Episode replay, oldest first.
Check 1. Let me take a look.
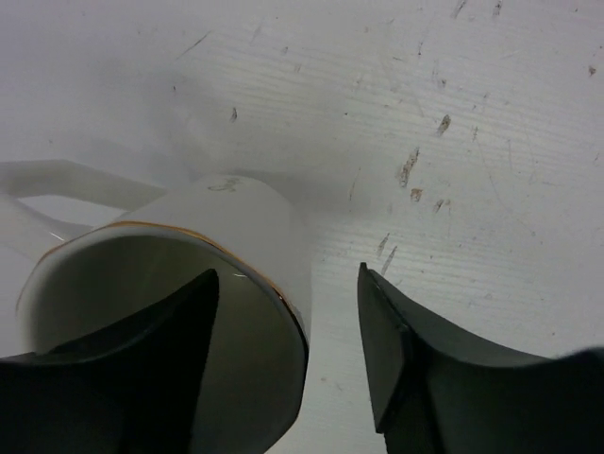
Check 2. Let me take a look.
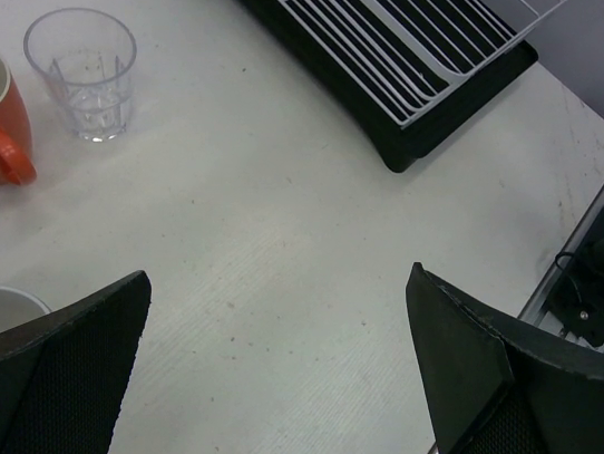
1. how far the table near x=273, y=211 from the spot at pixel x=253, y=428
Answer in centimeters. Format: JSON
{"result_cm": 19.6}
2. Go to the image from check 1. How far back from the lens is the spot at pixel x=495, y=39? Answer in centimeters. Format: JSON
{"result_cm": 17.1}
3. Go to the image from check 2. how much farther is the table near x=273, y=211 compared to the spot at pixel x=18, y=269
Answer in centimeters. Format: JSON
{"result_cm": 8.3}
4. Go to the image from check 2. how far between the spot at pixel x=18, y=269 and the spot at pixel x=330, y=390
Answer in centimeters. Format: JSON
{"result_cm": 27.8}
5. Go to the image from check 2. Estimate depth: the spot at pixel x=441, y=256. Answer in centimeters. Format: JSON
{"result_cm": 46.6}
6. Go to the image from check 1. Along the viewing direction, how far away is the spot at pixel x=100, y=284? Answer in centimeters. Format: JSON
{"result_cm": 13.6}
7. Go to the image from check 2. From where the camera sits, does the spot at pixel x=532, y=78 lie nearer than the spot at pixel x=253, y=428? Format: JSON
{"result": false}
